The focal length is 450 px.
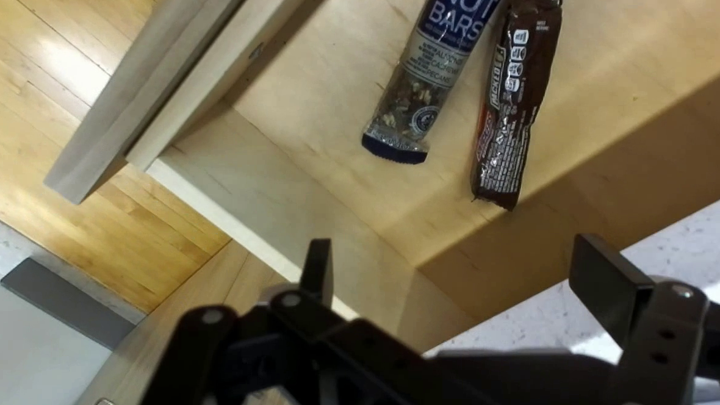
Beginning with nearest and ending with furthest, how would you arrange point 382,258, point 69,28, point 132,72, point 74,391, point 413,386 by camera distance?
point 413,386, point 132,72, point 382,258, point 69,28, point 74,391

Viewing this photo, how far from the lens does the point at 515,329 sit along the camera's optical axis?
0.21 m

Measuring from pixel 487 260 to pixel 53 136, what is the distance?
1.43m

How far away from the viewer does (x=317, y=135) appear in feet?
1.07

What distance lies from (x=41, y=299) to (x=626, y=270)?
6.243ft

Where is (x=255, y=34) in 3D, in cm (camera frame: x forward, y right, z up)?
(19.0, -4.4, 7.1)

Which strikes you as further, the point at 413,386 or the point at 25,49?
the point at 25,49

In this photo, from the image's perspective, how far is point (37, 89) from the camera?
1.27 meters

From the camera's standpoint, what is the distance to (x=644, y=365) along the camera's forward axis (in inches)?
3.30

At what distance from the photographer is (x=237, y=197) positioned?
10.64 inches

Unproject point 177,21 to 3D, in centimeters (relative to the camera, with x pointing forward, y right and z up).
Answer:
(17.9, -7.2, 7.2)

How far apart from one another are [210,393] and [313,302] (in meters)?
0.04

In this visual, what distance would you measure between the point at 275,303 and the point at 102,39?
4.276 feet

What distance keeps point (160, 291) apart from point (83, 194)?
5.081ft

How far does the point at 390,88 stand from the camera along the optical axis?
0.29 metres

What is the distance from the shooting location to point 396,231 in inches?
14.15

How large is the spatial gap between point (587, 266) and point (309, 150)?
226mm

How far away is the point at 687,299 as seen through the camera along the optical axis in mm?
112

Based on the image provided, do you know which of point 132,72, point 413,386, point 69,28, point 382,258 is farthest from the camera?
point 69,28

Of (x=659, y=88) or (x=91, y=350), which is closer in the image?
(x=659, y=88)

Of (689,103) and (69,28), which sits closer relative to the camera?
(689,103)

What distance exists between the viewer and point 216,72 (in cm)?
19.9

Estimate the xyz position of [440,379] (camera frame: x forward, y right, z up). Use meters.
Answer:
(0.079, 0.014, -0.031)
